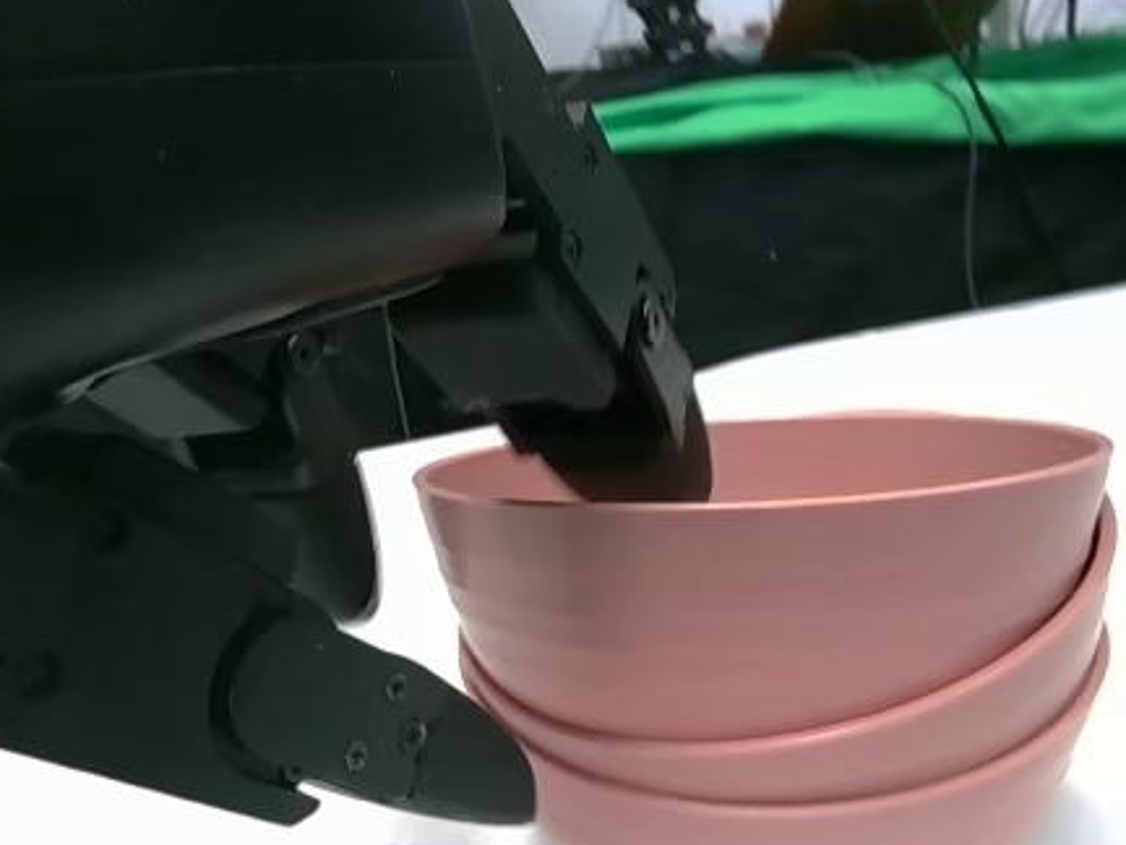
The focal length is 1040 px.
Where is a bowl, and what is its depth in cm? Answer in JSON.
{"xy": [866, 559], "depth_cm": 12.6}
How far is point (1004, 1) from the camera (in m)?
0.966
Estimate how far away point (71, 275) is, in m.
0.063
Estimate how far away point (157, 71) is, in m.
0.065
